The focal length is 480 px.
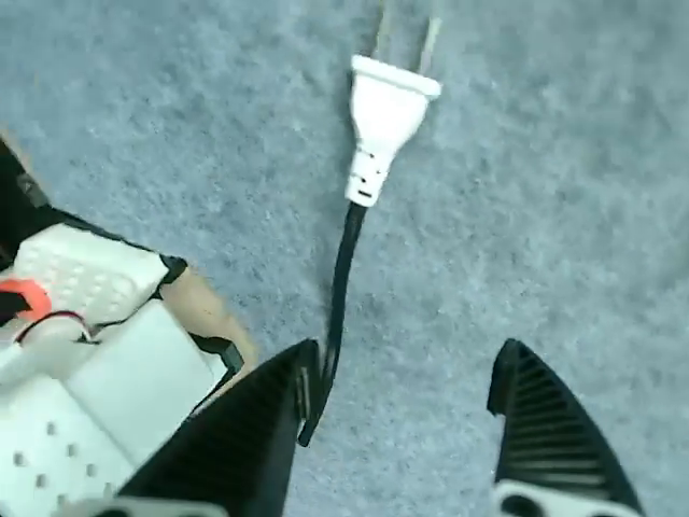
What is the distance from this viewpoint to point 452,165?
14.3 cm

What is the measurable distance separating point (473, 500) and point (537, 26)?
0.630ft

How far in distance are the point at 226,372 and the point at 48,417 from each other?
2.76 inches

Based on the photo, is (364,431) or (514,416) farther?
(364,431)

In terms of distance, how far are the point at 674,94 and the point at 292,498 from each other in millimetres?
245

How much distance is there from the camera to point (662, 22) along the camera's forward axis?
111mm

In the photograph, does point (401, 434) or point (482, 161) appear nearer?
point (482, 161)

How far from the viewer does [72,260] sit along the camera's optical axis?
18.9cm

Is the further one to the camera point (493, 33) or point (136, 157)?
point (136, 157)

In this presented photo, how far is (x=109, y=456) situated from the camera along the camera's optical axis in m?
0.154

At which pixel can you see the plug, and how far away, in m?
[389, 107], 0.130 m

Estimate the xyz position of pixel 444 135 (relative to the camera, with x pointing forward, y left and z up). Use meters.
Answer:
(0.139, -0.025, 0.035)

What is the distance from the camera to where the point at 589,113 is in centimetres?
12.5

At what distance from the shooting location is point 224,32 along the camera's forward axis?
142 mm

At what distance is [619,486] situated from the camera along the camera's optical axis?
0.257 feet

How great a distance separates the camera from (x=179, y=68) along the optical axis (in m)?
0.152

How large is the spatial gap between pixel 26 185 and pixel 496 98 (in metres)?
0.183

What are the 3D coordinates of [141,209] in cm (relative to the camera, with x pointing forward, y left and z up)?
(18.4, 8.1, 1.9)
